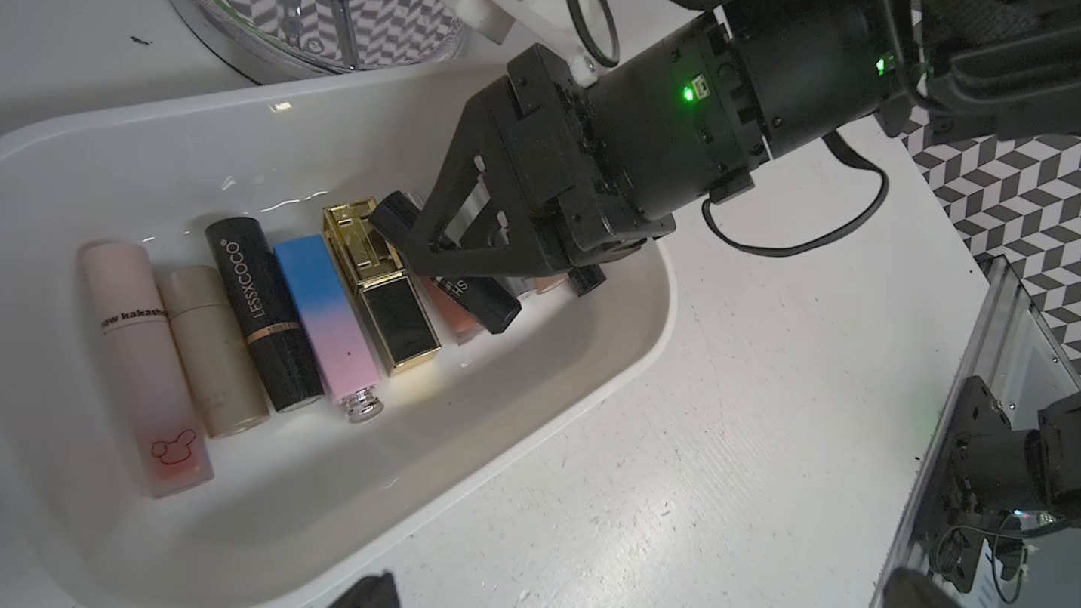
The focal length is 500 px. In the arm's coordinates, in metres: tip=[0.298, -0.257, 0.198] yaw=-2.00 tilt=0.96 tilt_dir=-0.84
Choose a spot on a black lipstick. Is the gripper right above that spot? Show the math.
Black lipstick: at (485, 304)
Spot straight below the gripper: (427, 542)
Offset right in the picture ~ 0.008 m
Offset up in the picture ~ 0.101 m
Picture right, in the arm's axes = (cos(yaw), sin(yaw)) = (cos(-2.00), sin(-2.00)) = (-0.416, -0.909)
Picture up, in the arm's axes = (-sin(yaw), cos(yaw)) = (0.909, -0.416)
Move = offset right * picture right + offset up * picture up = 0.008 * (-0.416, -0.909) + 0.101 * (0.909, -0.416) = (0.088, -0.049) m
New position = tip + move = (0.298, -0.257) + (0.088, -0.049) = (0.386, -0.306) m
Length of the move = sqrt(0.088**2 + (-0.049)**2) = 0.101 m
Lined up (within 0.02 m)? 0.101 >= 0.02, so no
